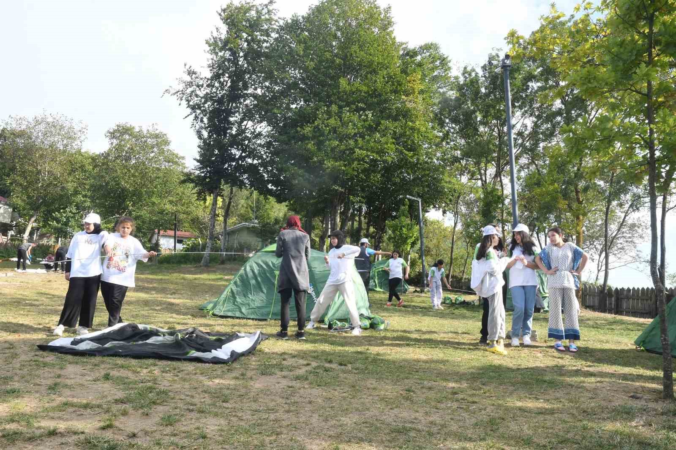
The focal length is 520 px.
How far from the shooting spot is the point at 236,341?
6.91 m

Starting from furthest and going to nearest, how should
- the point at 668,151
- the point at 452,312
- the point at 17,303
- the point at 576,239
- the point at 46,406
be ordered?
1. the point at 576,239
2. the point at 452,312
3. the point at 17,303
4. the point at 668,151
5. the point at 46,406

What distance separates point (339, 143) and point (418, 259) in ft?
48.7

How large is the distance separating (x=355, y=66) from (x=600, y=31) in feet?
64.2

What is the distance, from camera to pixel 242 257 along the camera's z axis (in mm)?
40625

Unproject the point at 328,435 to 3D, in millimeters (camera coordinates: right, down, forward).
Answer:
(-65, 1520, 3744)

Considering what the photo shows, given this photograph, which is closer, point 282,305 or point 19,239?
point 282,305

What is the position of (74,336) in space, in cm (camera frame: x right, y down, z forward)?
(-375, 159, 742)

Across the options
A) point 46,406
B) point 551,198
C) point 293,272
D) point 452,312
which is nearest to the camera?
point 46,406

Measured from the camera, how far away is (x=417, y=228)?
3225 cm

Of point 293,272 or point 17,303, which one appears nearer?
point 293,272

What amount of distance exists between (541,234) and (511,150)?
61.9 ft

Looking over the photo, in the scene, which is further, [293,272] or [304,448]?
[293,272]

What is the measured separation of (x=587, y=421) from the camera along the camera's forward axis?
13.7 ft

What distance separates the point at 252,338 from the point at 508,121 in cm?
807

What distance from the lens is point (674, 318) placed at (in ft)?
25.9

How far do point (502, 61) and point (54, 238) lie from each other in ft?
165

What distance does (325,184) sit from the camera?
1081 inches

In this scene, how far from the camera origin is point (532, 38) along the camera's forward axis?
1220cm

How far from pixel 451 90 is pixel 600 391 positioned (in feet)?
92.1

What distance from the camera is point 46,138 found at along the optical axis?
44.7m

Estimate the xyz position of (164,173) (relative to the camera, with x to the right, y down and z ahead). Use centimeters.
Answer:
(-1571, -470, 4722)

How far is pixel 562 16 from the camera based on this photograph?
12.4 meters
